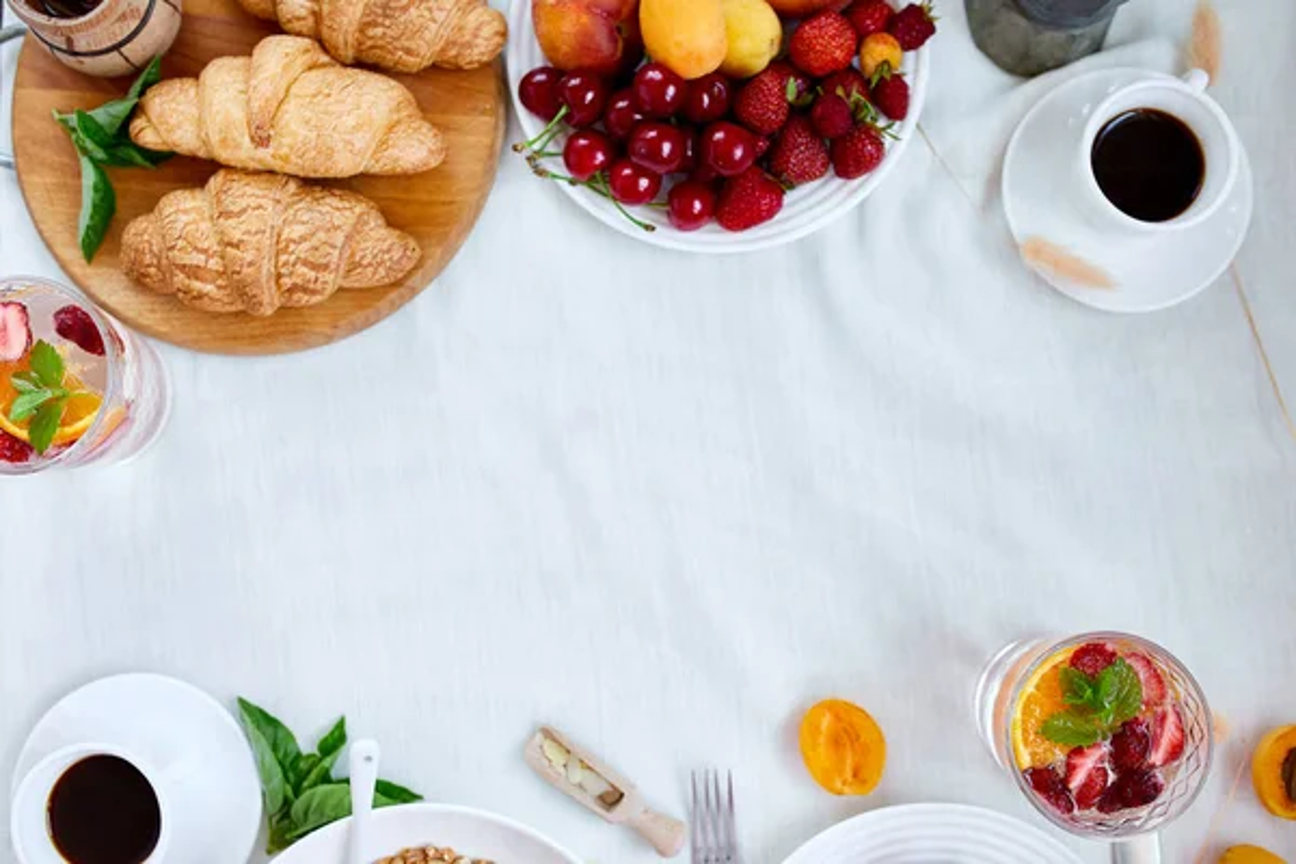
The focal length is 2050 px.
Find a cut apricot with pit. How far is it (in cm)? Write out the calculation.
Location: (843, 748)
Edge pixels: (819, 703), (867, 793)
Apparent span = sqrt((867 - 819)^2 + (793 - 703)^2) = 102 px
Actual span: about 4.8 cm
Distance from the camera = focal length * actual span / apparent span = 2050 * 4.8 / 102 = 96.5 cm
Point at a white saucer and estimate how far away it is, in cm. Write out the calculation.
Location: (1102, 247)
Edge pixels: (1018, 130), (1202, 290)
Apparent span = sqrt((1202 - 1018)^2 + (290 - 130)^2) = 244 px
Actual span: about 11.4 cm
Distance from the camera = focal length * actual span / apparent span = 2050 * 11.4 / 244 = 95.8 cm
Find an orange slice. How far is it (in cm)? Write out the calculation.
Location: (1037, 713)
Edge pixels: (1024, 770), (1055, 655)
Apparent span = sqrt((1055 - 1024)^2 + (770 - 655)^2) = 119 px
Actual span: about 5.4 cm
Distance from the camera = focal length * actual span / apparent span = 2050 * 5.4 / 119 = 93.0 cm
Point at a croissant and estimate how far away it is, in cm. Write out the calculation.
Location: (290, 115)
Edge pixels: (141, 102), (439, 132)
Apparent span = sqrt((439 - 141)^2 + (132 - 102)^2) = 300 px
Actual span: about 13.5 cm
Distance from the camera = focal length * actual span / apparent span = 2050 * 13.5 / 300 = 92.2 cm
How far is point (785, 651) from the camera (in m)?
0.980
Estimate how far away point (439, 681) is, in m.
0.977
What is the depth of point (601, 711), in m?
0.975
